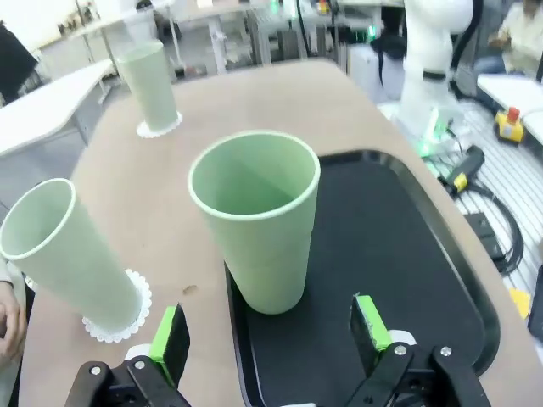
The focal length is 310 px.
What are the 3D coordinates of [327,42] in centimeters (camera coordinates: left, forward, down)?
(-46.7, 219.7, -131.1)

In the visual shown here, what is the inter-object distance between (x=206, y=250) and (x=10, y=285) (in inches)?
13.61

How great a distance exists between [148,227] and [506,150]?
0.87 meters

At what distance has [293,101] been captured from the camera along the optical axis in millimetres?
577

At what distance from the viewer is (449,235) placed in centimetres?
32.2

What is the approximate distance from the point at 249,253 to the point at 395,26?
7.931 ft

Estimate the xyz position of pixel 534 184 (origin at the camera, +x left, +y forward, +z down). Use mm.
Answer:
(-665, 562, -56)

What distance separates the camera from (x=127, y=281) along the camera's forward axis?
0.29 m

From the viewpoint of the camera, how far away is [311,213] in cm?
20.2

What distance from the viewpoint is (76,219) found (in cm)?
20.1

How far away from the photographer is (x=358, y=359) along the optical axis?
0.25 meters

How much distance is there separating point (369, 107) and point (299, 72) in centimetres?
21.9

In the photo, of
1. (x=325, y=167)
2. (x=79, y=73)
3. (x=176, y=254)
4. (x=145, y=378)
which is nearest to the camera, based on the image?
(x=145, y=378)

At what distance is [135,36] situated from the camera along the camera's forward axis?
2.97 metres

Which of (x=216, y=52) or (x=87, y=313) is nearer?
(x=87, y=313)

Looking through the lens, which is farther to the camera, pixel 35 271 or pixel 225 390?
pixel 225 390

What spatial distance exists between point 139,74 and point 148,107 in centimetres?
7.3

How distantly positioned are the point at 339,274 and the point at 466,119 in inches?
29.34

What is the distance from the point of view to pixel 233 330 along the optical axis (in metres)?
0.27

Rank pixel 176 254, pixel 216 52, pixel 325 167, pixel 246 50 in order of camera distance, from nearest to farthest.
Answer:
pixel 176 254 < pixel 325 167 < pixel 216 52 < pixel 246 50

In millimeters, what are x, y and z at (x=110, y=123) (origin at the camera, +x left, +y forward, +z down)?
(360, 622, -190)

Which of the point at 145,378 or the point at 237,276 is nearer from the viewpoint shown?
the point at 145,378

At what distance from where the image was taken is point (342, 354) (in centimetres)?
25.8
